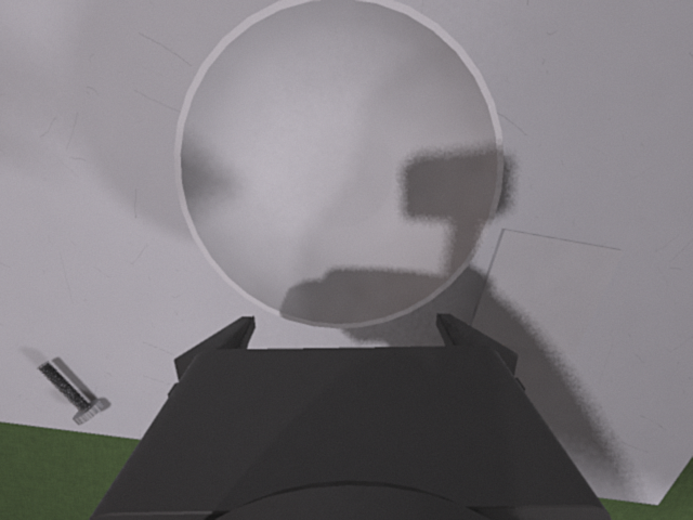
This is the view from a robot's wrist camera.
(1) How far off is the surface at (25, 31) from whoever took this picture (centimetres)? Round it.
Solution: 19 centimetres
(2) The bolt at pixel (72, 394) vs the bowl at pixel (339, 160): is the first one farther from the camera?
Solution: yep
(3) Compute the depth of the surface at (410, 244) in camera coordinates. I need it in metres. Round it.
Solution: 0.21 metres
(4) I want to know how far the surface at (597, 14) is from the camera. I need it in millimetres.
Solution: 188 millimetres
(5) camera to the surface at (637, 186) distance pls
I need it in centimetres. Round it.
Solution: 22 centimetres
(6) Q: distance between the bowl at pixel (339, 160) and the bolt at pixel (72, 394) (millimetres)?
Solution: 260 millimetres
